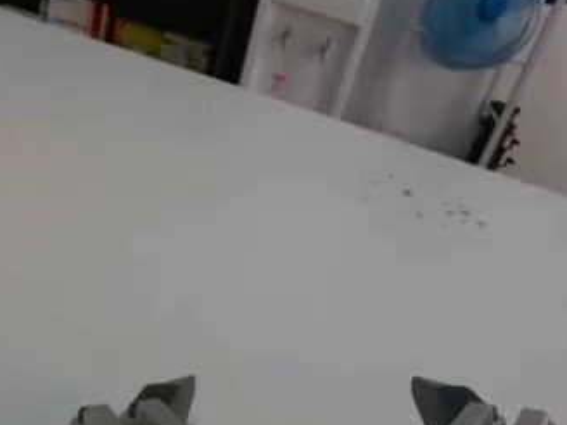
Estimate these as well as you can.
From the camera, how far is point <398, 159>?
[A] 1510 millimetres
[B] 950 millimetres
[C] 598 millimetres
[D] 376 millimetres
C

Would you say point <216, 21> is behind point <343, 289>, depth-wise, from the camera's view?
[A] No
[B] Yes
B

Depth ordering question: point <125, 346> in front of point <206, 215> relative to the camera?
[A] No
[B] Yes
B

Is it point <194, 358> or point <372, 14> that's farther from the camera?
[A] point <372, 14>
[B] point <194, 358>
A

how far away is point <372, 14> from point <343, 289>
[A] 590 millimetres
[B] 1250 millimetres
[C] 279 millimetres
B

